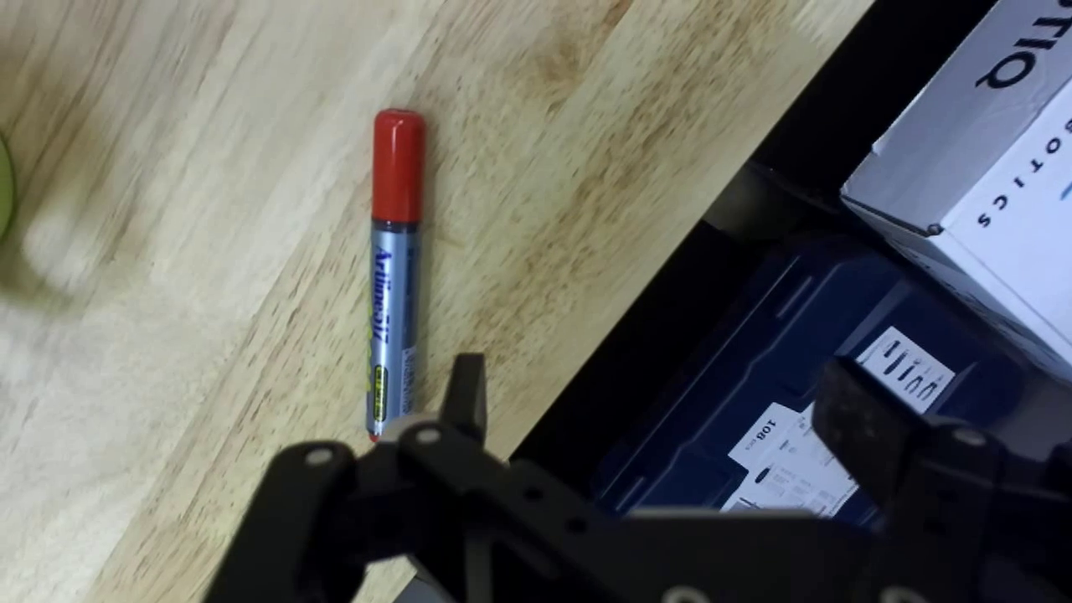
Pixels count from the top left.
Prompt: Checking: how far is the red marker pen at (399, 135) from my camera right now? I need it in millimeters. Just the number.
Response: 202

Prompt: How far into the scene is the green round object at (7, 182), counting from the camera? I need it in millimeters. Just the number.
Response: 203

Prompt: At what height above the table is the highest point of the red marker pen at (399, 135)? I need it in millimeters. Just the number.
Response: 19

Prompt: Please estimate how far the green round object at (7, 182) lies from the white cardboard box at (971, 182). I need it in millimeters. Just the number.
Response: 511

